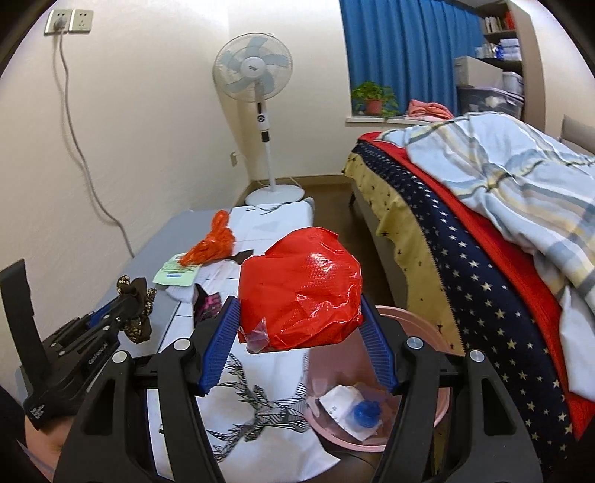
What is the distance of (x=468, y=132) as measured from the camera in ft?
1.425

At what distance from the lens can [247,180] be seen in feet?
5.323

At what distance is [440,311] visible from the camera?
316 millimetres

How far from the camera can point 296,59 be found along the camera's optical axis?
3.763 ft

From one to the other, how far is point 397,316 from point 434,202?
213 mm

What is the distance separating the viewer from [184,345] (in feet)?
0.229

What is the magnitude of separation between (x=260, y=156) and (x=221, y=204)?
598 millimetres

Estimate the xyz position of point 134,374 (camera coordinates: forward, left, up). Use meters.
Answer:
(0.056, 0.059, -0.047)

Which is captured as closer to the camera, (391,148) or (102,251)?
(102,251)

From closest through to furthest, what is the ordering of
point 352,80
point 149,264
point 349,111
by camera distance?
point 149,264
point 349,111
point 352,80

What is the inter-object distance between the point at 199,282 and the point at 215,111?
3.402 feet

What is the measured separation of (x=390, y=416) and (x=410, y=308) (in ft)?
0.853

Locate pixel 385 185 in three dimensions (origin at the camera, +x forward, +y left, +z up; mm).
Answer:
(616, -256, 169)

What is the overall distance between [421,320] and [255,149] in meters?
1.532

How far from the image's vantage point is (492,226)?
248 mm

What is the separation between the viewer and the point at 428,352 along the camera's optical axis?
0.064 metres

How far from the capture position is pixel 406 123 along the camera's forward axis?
1371 mm

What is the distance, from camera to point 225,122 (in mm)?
1187

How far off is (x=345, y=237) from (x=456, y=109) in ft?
6.589

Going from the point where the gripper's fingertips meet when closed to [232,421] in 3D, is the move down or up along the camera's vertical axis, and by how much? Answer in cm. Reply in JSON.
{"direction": "down", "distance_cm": 17.7}

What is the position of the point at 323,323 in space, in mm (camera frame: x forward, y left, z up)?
(98, -12, -36)

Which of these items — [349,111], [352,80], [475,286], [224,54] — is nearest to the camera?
[475,286]

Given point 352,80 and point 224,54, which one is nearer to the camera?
point 224,54

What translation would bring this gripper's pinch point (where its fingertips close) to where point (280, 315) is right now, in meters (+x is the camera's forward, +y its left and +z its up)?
(-0.028, 0.009, 0.004)

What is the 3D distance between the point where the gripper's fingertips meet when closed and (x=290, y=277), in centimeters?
2.6

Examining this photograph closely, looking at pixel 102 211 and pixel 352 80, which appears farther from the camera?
pixel 352 80

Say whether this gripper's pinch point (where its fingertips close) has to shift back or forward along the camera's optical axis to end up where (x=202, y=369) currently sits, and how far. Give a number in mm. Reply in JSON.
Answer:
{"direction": "back", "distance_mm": 65}
